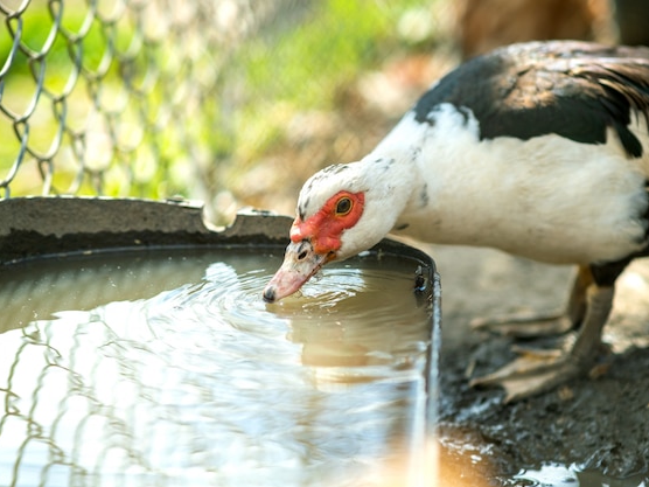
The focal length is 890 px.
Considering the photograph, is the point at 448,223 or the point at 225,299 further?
the point at 448,223

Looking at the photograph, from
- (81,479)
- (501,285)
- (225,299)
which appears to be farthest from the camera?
(501,285)

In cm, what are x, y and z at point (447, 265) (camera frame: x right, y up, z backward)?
(57, -10, -410)

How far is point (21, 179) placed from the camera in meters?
4.88

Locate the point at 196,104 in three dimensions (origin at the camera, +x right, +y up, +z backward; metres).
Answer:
(-0.67, 0.73, -4.72)

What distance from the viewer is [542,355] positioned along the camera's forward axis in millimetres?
3263

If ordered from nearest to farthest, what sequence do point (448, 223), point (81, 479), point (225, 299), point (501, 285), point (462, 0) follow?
point (81, 479) → point (225, 299) → point (448, 223) → point (501, 285) → point (462, 0)

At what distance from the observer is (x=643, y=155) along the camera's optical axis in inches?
107

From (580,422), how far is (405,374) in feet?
4.00

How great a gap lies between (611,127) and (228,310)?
1.33 meters

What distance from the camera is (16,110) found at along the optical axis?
543 cm

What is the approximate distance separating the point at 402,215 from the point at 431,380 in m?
1.19

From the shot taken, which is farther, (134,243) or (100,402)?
(134,243)

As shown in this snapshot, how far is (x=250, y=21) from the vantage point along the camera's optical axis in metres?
5.19

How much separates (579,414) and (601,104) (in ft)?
3.18

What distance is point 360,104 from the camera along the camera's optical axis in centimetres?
584

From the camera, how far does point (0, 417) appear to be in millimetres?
1636

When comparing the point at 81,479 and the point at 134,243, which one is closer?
the point at 81,479

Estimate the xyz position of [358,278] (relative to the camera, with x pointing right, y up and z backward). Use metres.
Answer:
(0.09, -0.09, -2.35)

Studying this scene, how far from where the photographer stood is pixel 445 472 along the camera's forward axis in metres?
2.50

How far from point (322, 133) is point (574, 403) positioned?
9.58ft

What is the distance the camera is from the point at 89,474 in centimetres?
147

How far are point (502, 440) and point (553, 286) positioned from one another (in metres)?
1.37
